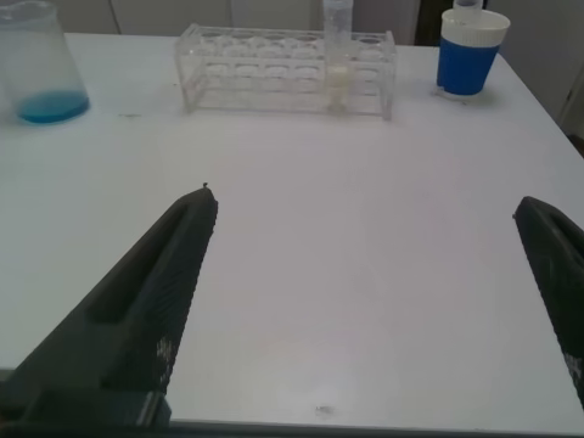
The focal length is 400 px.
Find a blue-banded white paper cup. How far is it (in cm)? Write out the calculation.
Pixel: (472, 35)
Endpoints: (439, 52), (494, 57)
Span in the image = sqrt((494 - 439)^2 + (57 - 52)^2) = 55 px
Physical span ≈ 6.3 cm
Depth = focal length * physical span / span in the image = 400 * 6.3 / 55 = 45.8 cm
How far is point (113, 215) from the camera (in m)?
0.328
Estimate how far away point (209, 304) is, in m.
0.265
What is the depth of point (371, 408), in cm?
21.7
